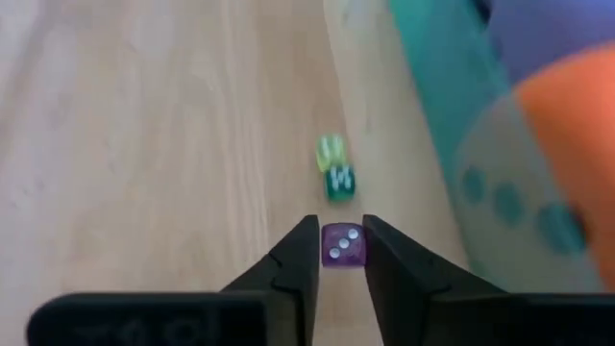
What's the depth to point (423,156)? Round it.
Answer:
Seen from the camera, point (423,156) lies at a depth of 0.17 meters.
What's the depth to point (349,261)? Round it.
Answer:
Seen from the camera, point (349,261) lies at a depth of 0.10 meters.
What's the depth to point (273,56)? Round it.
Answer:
Seen from the camera, point (273,56) lies at a depth of 0.20 meters.
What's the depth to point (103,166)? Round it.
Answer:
Seen from the camera, point (103,166) lies at a depth of 0.16 meters.
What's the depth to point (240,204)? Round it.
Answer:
Seen from the camera, point (240,204) lies at a depth of 0.16 meters.
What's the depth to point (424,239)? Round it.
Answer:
Seen from the camera, point (424,239) lies at a depth of 0.15 meters.
